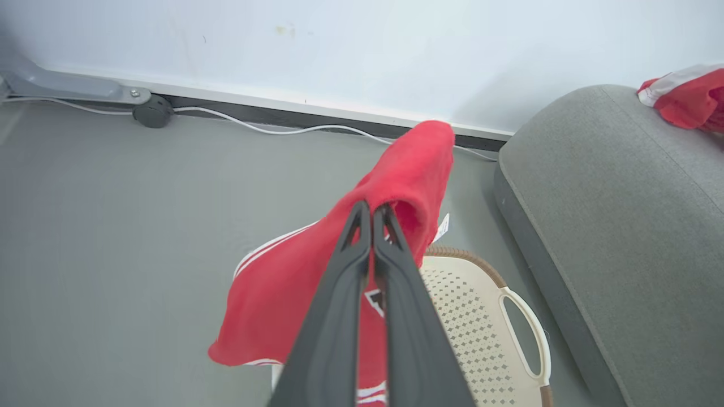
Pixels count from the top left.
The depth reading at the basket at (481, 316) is thirty-five centimetres.
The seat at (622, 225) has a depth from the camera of thirty-four centimetres.
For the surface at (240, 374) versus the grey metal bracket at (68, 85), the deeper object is the grey metal bracket at (68, 85).
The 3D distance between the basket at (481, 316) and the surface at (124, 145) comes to fifty-four centimetres.
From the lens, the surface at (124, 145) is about forty centimetres away.
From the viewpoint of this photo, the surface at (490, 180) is sixty-three centimetres away.
